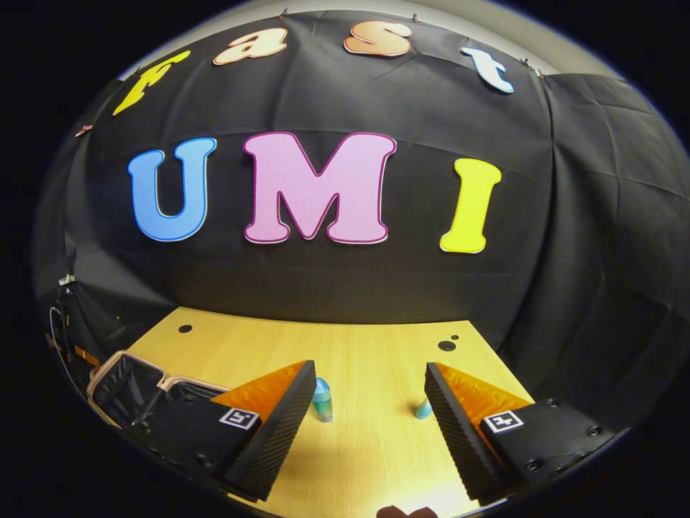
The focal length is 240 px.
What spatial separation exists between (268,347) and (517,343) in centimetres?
92.7

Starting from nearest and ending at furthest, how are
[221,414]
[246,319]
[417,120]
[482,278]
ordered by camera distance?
[221,414]
[417,120]
[482,278]
[246,319]

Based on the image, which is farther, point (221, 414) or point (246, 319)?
point (246, 319)

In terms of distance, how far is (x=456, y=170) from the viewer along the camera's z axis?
20.36 inches

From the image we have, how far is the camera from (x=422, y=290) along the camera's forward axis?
645 millimetres

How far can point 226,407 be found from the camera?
0.072m

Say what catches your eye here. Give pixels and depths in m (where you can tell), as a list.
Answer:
- light blue tube (422, 409): 0.333 m
- suitcase (123, 370)
- teal bottle (322, 399): 0.301 m

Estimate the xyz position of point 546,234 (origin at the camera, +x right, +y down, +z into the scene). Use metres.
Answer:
(0.718, -0.107, 0.591)

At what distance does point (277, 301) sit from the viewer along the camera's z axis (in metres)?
0.670

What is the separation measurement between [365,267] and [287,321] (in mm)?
339

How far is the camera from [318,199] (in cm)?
54.2

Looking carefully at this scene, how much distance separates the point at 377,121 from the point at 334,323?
676 millimetres

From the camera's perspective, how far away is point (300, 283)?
0.641 m

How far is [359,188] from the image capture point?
53.2 centimetres

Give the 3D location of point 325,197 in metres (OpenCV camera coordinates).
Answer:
(-0.050, -0.168, 0.540)

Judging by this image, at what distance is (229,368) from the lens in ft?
1.620

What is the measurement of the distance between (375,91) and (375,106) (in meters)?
0.056

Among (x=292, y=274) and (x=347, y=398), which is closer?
(x=347, y=398)
